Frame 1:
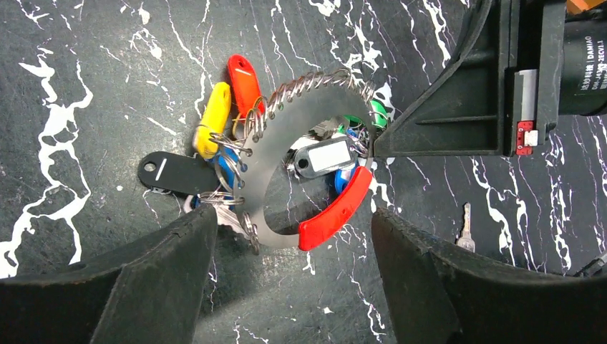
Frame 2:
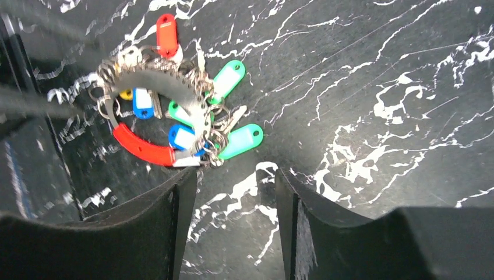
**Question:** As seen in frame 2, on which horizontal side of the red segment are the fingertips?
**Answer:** right

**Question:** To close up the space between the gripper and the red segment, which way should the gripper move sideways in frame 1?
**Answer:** right

